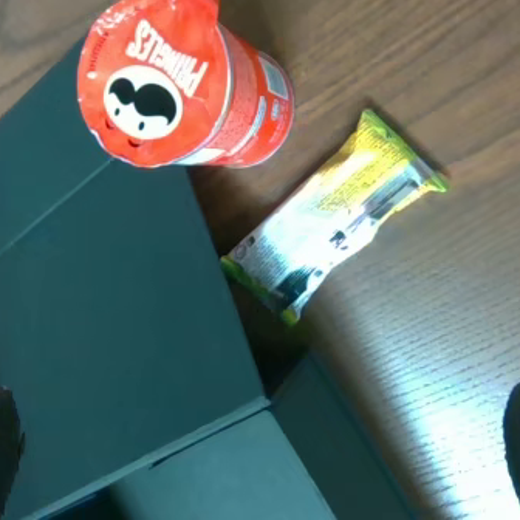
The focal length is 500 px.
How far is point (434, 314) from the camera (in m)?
0.27
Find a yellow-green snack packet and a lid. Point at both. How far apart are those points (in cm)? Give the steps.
Yellow-green snack packet: at (373, 178), depth ≈ 25.1 cm
Lid: at (153, 79), depth ≈ 20.5 cm
Gap in the image plane ≈ 10.7 cm
Depth gap = 25.1 − 20.5 = 4.6 cm
Total distance = √(gap in the image plane² + depth gap²) = √(10.7² + 4.6²) = 11.6 cm
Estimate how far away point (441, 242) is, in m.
0.27
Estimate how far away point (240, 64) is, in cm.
20.4
